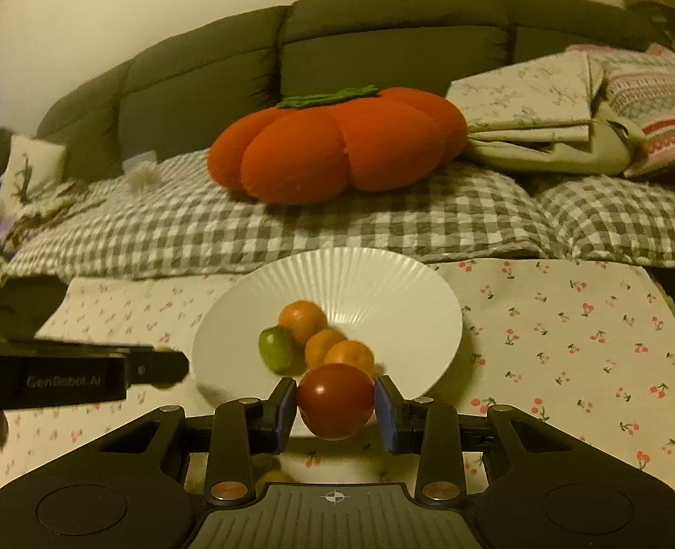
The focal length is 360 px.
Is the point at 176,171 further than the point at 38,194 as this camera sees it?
No

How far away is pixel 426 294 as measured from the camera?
11.58 inches

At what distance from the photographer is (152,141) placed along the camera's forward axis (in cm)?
94.8

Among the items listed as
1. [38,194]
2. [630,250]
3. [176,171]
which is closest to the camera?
[630,250]

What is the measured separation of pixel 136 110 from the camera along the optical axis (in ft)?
3.091

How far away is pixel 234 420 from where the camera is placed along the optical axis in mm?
82

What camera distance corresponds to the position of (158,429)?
0.237 feet

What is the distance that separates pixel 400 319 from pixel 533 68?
1.806ft

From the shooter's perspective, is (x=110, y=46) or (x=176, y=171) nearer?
(x=176, y=171)

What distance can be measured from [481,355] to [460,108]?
0.492 metres

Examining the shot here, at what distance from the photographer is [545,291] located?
306 millimetres

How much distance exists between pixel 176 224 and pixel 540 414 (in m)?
0.474

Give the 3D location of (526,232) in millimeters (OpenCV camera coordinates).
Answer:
(199, -47, 344)

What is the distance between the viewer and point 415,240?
38.0 centimetres

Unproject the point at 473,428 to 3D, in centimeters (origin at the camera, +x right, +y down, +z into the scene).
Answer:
(3.5, 3.9, 8.1)

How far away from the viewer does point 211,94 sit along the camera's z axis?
86.5cm

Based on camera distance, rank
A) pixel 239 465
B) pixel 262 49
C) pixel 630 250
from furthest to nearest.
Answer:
pixel 262 49 → pixel 630 250 → pixel 239 465

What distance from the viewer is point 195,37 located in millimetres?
880

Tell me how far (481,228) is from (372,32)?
0.664 m

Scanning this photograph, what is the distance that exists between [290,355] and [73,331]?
34.1cm

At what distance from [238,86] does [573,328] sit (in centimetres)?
92.8

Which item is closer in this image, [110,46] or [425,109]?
[425,109]

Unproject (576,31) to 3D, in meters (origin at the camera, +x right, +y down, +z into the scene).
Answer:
(0.598, -0.628, 0.605)
